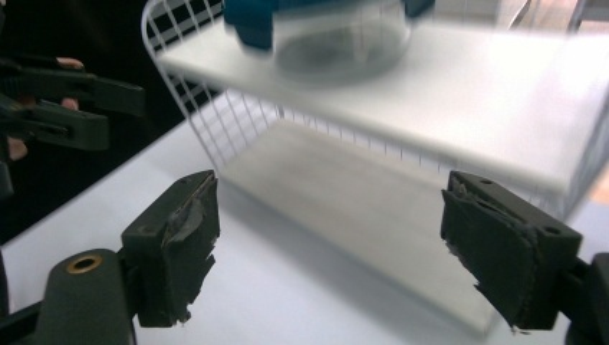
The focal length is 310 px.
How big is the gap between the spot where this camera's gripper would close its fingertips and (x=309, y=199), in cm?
30.0

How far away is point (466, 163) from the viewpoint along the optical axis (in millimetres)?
178

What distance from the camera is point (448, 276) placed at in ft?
0.99

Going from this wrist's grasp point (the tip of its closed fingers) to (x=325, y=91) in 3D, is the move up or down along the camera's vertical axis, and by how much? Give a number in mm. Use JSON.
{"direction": "up", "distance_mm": 72}

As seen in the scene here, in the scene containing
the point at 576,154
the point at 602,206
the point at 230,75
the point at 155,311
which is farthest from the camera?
the point at 602,206

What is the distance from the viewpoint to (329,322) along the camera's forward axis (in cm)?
31.1

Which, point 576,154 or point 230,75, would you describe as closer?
point 576,154

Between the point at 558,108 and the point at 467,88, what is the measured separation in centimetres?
5.3

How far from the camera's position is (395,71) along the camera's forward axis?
24.5 cm

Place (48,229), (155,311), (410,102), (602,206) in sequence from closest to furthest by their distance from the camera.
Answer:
(155,311) → (410,102) → (602,206) → (48,229)

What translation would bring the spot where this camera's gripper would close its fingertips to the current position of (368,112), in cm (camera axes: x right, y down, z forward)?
(3.6, -5.0, 10.5)

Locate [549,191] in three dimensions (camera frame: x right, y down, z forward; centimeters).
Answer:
(12.6, 0.9, 15.8)

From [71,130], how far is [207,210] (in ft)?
0.58

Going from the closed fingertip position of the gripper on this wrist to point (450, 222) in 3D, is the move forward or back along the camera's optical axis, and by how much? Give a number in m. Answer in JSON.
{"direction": "back", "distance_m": 0.023}

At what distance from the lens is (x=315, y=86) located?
0.816 feet

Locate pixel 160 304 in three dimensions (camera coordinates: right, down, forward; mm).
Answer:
(-32, 29, 69)

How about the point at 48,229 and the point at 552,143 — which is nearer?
the point at 552,143

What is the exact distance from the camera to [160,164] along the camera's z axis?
0.55 metres

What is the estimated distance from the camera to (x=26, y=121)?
20.4 centimetres

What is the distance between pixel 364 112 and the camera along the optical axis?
21.8 cm

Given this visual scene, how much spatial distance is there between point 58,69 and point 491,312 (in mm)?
429

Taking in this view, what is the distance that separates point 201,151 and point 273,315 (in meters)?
0.33

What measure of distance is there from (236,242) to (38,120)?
25.1 centimetres

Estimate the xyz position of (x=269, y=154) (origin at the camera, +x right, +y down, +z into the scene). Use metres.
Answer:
(-0.053, -0.029, 0.487)

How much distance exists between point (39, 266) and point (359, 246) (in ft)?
1.47

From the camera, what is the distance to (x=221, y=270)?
37.8 centimetres

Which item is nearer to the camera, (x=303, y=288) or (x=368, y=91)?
(x=368, y=91)
